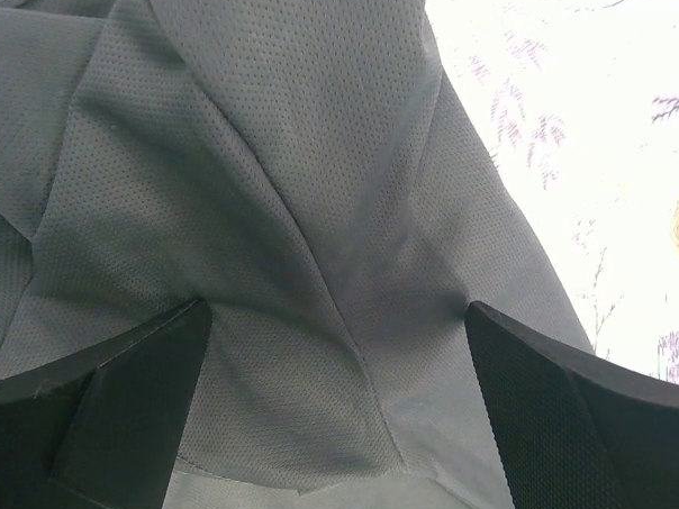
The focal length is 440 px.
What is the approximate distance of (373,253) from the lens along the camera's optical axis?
5.60 inches

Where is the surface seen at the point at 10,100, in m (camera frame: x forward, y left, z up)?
(0.112, 0.085, 0.040)

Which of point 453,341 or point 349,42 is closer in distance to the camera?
point 349,42

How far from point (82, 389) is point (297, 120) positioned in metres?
0.081

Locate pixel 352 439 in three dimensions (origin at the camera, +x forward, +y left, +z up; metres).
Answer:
(0.157, -0.005, -0.067)

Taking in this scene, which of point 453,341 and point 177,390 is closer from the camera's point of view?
point 177,390

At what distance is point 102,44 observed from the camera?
0.109 m

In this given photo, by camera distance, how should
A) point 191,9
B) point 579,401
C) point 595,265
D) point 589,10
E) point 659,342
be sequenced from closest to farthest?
1. point 579,401
2. point 191,9
3. point 589,10
4. point 595,265
5. point 659,342

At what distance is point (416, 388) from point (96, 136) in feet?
0.440

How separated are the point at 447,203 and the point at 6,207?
0.129 m

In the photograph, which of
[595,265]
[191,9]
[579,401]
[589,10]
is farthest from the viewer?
[595,265]

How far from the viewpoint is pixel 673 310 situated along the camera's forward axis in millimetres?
214

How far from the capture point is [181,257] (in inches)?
5.28

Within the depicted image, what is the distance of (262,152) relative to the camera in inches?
4.63

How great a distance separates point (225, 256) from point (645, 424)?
0.109m

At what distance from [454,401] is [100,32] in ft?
0.555

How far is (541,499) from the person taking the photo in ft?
0.305

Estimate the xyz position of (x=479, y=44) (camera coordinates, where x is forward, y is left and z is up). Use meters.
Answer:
(0.140, -0.045, 0.067)

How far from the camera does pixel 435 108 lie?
135mm

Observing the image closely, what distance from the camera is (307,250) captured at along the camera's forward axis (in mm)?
131

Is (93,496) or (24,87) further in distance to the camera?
(24,87)

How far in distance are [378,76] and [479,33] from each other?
45 millimetres

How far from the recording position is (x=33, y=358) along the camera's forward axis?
0.132m
